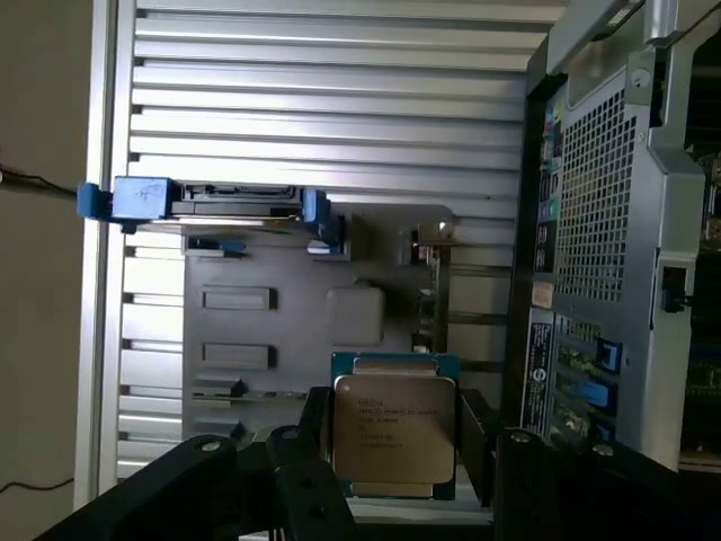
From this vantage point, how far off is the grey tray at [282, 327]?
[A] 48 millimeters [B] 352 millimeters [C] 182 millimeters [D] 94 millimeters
B
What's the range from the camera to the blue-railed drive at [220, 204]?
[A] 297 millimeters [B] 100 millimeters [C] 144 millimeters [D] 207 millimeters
D
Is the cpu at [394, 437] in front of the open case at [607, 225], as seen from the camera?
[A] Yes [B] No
A
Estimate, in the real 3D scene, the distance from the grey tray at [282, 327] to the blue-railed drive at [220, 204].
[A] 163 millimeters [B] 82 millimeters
A
